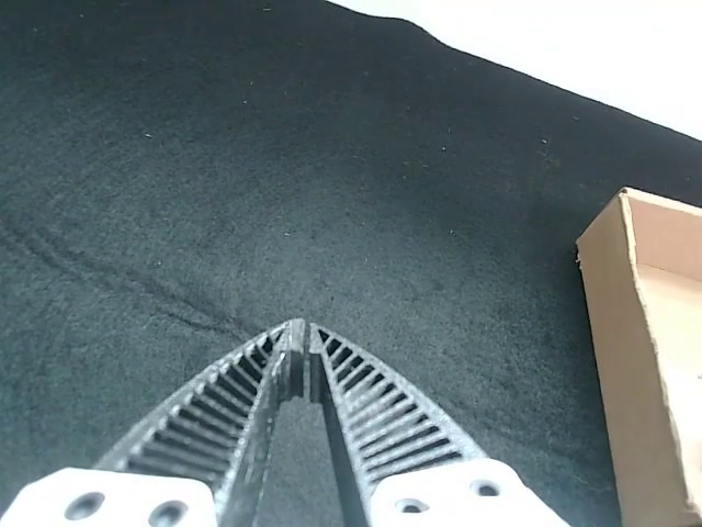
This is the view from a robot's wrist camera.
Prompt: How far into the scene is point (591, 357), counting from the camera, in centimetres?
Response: 20.8 cm

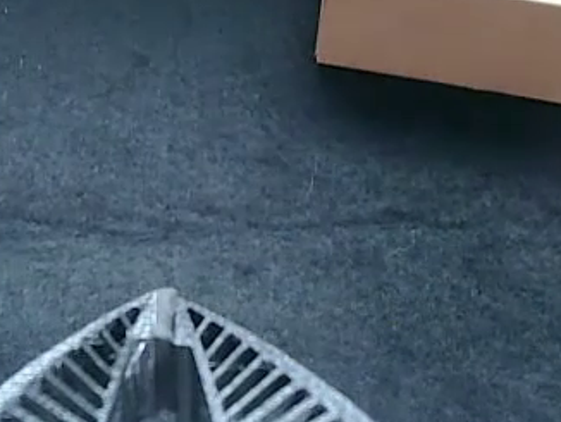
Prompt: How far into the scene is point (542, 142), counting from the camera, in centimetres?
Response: 22.5 cm

